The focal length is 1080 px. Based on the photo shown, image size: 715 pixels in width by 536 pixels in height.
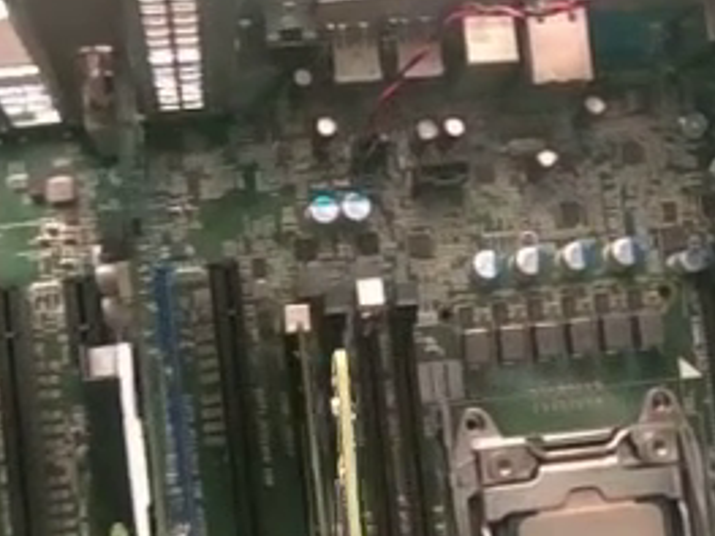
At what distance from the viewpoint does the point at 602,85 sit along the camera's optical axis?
1.093ft

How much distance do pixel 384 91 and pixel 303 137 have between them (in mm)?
27

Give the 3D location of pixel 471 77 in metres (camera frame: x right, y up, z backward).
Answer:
(0.032, 0.053, -0.311)

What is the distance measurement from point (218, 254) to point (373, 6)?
0.265ft

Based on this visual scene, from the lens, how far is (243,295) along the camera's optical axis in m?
0.310

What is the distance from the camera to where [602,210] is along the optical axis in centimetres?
32.8

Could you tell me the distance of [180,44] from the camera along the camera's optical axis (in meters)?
0.254

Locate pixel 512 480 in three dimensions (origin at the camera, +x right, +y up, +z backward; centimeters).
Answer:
(4.4, -6.1, -30.6)

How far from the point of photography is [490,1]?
30.1 cm

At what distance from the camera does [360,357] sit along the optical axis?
0.310 metres

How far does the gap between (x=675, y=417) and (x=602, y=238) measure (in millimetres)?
57

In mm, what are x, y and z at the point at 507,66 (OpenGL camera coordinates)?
(41, 55, -305)

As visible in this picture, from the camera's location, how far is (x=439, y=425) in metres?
0.311

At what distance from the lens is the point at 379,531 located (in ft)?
0.989

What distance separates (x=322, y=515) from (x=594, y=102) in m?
0.142

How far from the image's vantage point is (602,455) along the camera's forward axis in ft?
1.022

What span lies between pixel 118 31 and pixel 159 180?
0.079 metres

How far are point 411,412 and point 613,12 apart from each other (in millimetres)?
130
